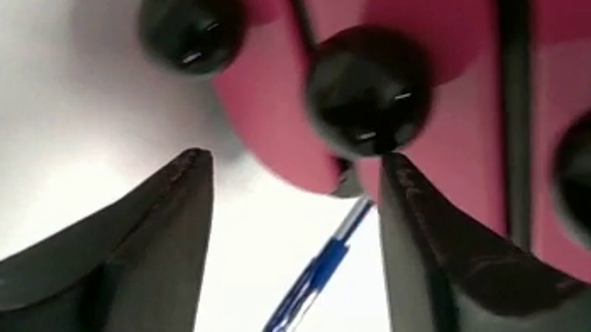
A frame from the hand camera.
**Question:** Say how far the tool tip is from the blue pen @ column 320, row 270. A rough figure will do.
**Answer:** Roughly 0.22 m

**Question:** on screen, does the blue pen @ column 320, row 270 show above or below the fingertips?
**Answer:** Below

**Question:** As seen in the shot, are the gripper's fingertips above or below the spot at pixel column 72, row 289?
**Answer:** Above

